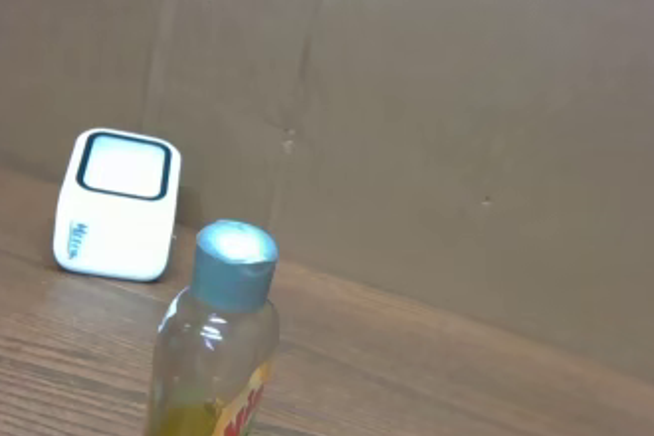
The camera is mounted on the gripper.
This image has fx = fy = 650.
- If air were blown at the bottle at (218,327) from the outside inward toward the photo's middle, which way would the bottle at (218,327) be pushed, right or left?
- right
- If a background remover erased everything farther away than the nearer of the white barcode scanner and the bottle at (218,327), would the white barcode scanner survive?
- no
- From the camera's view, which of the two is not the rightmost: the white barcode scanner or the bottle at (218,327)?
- the white barcode scanner
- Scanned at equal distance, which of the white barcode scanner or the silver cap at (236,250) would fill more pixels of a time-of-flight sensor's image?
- the white barcode scanner
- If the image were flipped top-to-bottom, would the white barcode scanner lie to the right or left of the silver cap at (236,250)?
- left
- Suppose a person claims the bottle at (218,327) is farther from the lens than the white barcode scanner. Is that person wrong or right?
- wrong
